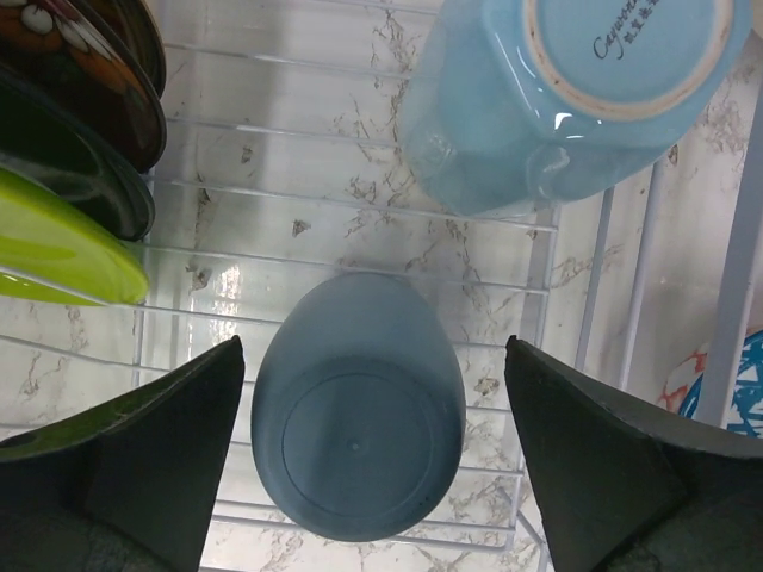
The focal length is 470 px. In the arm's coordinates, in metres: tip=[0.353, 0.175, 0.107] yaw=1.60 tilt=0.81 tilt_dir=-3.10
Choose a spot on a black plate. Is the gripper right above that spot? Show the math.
Black plate: at (45, 145)
Where the gripper would land: (373, 352)
Error right in the picture: about -0.100 m
Error up in the picture: about 0.065 m
Picture right, in the arm's axes = (cos(yaw), sin(yaw)) = (cos(1.60), sin(1.60)) = (-0.029, 1.000)
Picture up, in the arm's axes = (-sin(yaw), cos(yaw)) = (-1.000, -0.029)
Move = error right * picture right + error up * picture up = -0.100 * (-0.029, 1.000) + 0.065 * (-1.000, -0.029) = (-0.062, -0.102) m
New position = tip + move = (0.353, 0.175) + (-0.062, -0.102) = (0.291, 0.073) m
Distance to move = sqrt((-0.062)^2 + (-0.102)^2) = 0.119 m
Lined up (within 0.02 m)? 0.119 >= 0.02, so no
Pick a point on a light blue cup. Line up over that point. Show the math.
Light blue cup: at (539, 100)
Where the gripper would land: (373, 352)
Error right in the picture: about 0.039 m
Error up in the picture: about 0.065 m
Picture right, in the arm's axes = (cos(yaw), sin(yaw)) = (cos(1.60), sin(1.60)) = (-0.029, 1.000)
Picture up, in the arm's axes = (-sin(yaw), cos(yaw)) = (-1.000, -0.029)
Move = error right * picture right + error up * picture up = 0.039 * (-0.029, 1.000) + 0.065 * (-1.000, -0.029) = (-0.066, 0.037) m
New position = tip + move = (0.353, 0.175) + (-0.066, 0.037) = (0.287, 0.212) m
Distance to move = sqrt((-0.066)^2 + 0.037^2) = 0.076 m
Lined up to begin with (within 0.02 m)? 0.076 >= 0.02, so no
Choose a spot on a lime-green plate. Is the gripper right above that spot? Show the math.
Lime-green plate: at (51, 243)
Where the gripper would land: (373, 352)
Error right in the picture: about -0.104 m
Error up in the picture: about 0.035 m
Picture right, in the arm's axes = (cos(yaw), sin(yaw)) = (cos(1.60), sin(1.60)) = (-0.029, 1.000)
Picture up, in the arm's axes = (-sin(yaw), cos(yaw)) = (-1.000, -0.029)
Move = error right * picture right + error up * picture up = -0.104 * (-0.029, 1.000) + 0.035 * (-1.000, -0.029) = (-0.032, -0.105) m
New position = tip + move = (0.353, 0.175) + (-0.032, -0.105) = (0.321, 0.070) m
Distance to move = sqrt((-0.032)^2 + (-0.105)^2) = 0.110 m
Lined up (within 0.02 m)? 0.110 >= 0.02, so no
